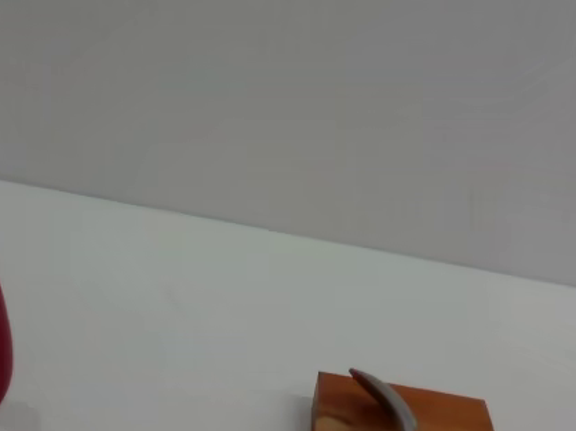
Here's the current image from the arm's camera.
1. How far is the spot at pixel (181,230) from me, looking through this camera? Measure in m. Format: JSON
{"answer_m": 0.450}
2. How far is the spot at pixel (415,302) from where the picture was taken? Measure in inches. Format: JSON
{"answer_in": 16.2}
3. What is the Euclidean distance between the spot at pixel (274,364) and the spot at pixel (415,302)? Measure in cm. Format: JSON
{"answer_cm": 10.5}
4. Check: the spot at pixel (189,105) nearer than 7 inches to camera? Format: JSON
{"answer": false}
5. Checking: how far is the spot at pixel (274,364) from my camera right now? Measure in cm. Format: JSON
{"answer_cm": 33.4}
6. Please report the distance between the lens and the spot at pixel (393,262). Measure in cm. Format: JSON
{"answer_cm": 45.5}
